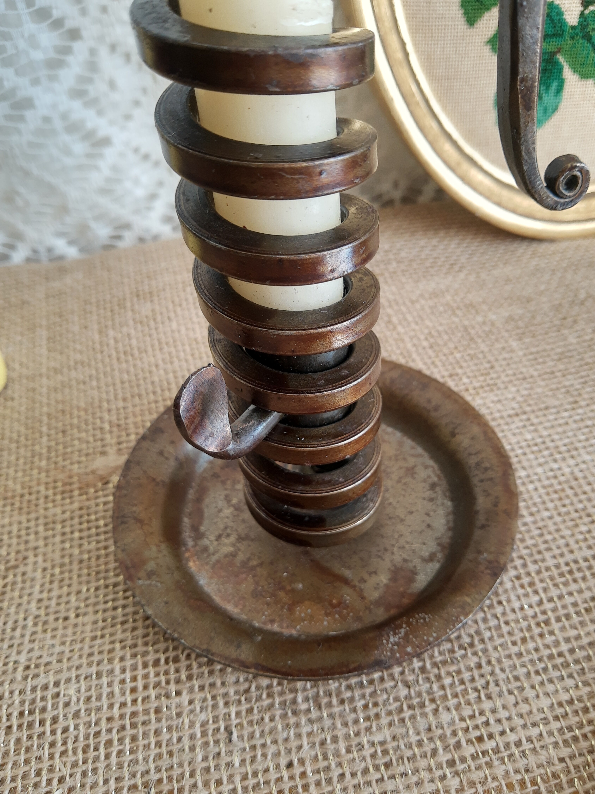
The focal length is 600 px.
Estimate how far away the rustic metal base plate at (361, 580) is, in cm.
16.1
